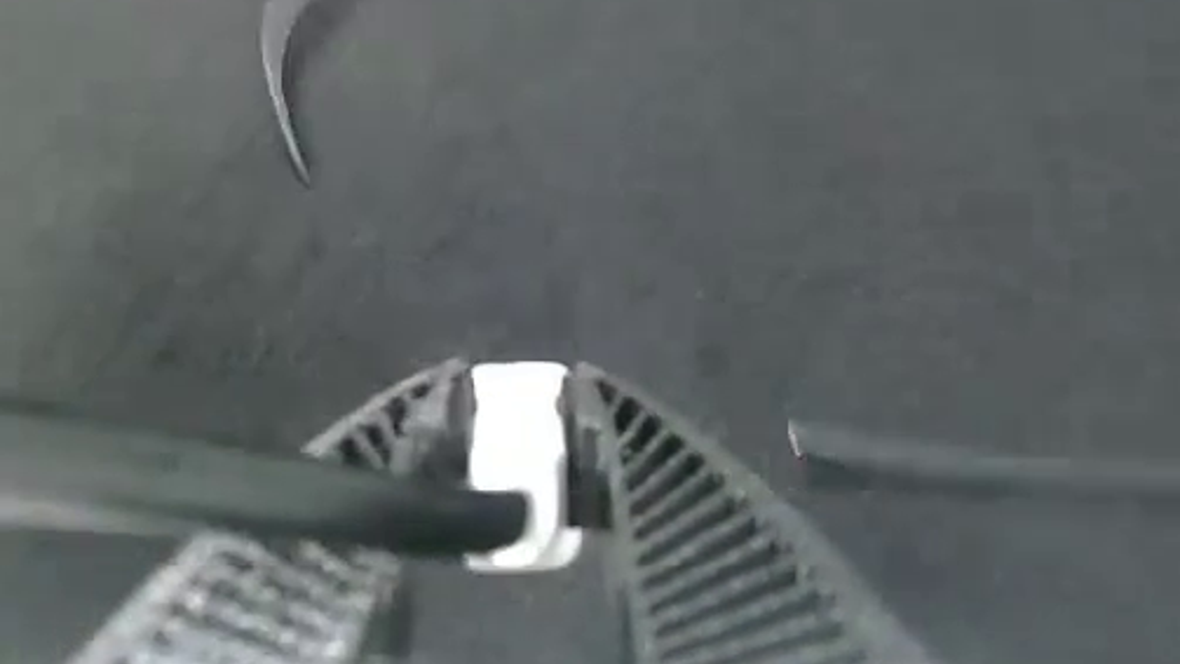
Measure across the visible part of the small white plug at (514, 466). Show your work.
Physical size ≈ 1.0 cm
Edges: (468, 466), (566, 466)
Size in pixels = 566 - 468 = 98 px
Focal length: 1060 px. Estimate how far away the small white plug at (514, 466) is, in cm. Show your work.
Distance = focal length · physical size / size in pixels = 1060 · 1.0 / 98 = 10.8 cm
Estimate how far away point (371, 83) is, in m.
0.261
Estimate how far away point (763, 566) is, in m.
0.091
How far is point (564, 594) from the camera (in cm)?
19.7
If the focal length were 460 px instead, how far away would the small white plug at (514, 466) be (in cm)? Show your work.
Distance = focal length · physical size / size in pixels = 460 · 1.0 / 98 = 4.7 cm
